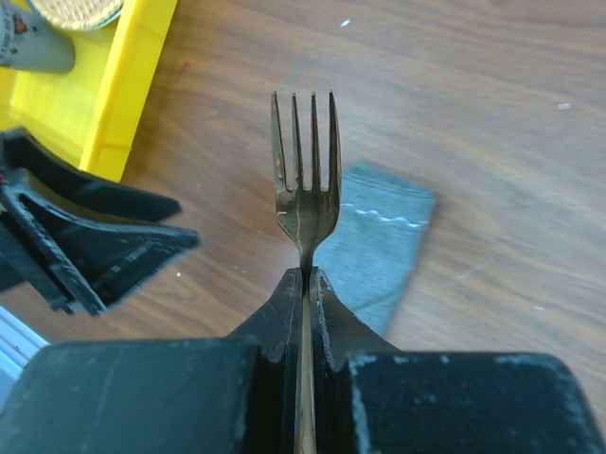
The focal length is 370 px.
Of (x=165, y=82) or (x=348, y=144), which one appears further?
(x=165, y=82)

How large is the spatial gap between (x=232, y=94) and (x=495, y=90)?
242 mm

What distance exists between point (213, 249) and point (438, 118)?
257 mm

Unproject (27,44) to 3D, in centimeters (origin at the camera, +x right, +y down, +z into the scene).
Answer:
(-30.0, -20.0, 39.1)

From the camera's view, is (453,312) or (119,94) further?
(119,94)

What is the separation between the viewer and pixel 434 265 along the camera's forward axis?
0.321 m

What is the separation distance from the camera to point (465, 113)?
30.1 centimetres

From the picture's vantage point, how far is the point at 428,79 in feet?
1.012

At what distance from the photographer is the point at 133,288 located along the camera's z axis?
0.834 feet

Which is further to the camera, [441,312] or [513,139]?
[441,312]

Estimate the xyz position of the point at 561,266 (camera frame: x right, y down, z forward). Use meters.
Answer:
(0.195, 0.026, 0.286)

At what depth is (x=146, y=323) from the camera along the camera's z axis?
44.6 centimetres

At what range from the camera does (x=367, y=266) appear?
1.042 ft

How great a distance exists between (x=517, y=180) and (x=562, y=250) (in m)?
0.064

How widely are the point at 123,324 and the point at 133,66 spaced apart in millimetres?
301

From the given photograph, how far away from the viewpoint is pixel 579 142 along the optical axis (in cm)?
27.5

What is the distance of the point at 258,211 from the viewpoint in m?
0.377

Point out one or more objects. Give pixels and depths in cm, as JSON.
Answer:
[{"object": "copper fork", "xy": [305, 189], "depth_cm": 13.7}]
